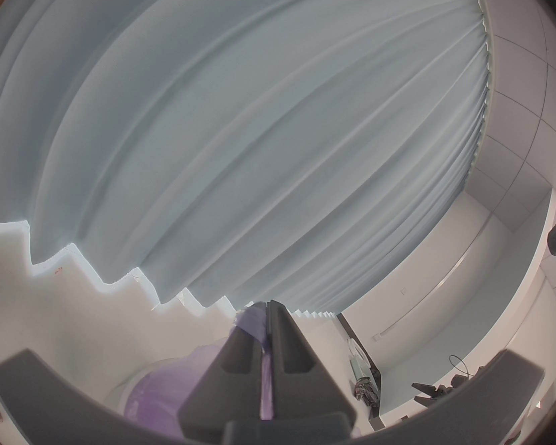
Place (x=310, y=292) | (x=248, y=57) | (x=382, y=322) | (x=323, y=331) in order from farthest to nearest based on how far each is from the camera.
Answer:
(x=382, y=322) > (x=323, y=331) > (x=310, y=292) > (x=248, y=57)

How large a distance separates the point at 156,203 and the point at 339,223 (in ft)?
1.960

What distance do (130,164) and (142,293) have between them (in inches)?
16.26

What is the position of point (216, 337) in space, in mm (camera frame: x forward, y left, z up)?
(564, 225, -441)

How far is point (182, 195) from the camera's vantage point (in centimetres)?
32.0

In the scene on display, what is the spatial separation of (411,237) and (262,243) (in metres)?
1.612

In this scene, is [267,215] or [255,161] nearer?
[255,161]

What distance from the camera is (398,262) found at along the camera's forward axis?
6.419ft

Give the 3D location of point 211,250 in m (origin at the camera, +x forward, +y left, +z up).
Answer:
(0.425, 0.170, -0.074)

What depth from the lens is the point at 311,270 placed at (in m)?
0.819

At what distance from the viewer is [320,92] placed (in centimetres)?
36.2

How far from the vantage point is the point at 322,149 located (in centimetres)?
37.6

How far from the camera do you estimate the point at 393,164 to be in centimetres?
61.0

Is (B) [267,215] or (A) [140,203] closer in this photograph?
(A) [140,203]

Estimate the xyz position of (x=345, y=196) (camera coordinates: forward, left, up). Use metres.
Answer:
(0.508, -0.205, 0.078)

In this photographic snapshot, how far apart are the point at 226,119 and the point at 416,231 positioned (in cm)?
183.2

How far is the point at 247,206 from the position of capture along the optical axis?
0.408 meters

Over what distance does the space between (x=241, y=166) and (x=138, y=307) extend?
20.30 inches

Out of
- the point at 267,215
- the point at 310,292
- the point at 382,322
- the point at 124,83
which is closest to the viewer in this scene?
the point at 124,83

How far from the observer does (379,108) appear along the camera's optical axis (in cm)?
35.4

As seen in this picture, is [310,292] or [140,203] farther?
[310,292]

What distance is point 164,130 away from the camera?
0.254 metres

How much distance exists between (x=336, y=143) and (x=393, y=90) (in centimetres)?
24.4
